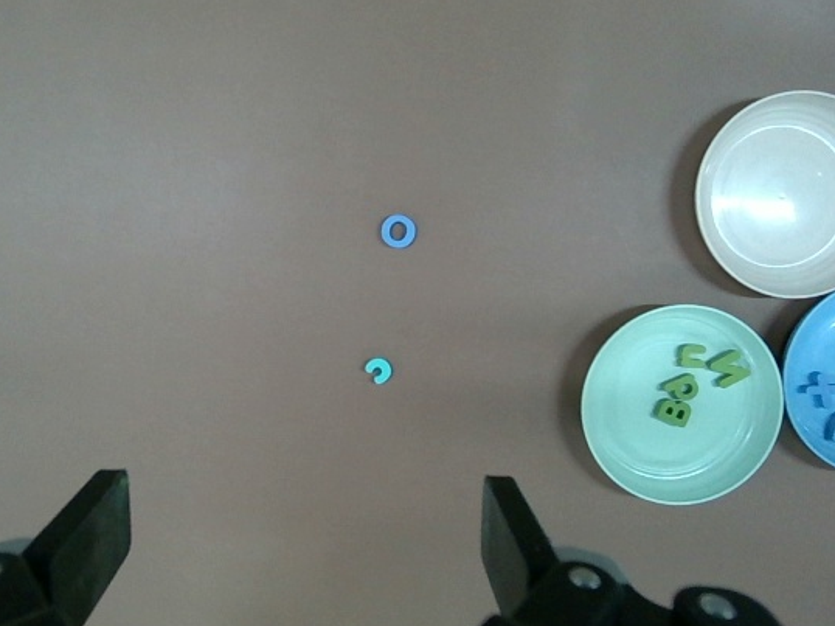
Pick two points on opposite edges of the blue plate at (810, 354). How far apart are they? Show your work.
Physical size ≈ 13.4 cm
Edge pixels: (809, 312), (809, 448)
Size in pixels = 448 − 312 = 136 px
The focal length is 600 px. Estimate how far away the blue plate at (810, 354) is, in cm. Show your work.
Distance from the camera = focal length × physical size / size in pixels = 600 × 13.4 / 136 = 59.1 cm
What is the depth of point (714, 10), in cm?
58.6
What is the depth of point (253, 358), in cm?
60.1
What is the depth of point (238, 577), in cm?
61.3
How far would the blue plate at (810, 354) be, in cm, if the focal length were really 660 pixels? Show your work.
Distance from the camera = focal length × physical size / size in pixels = 660 × 13.4 / 136 = 65.0 cm
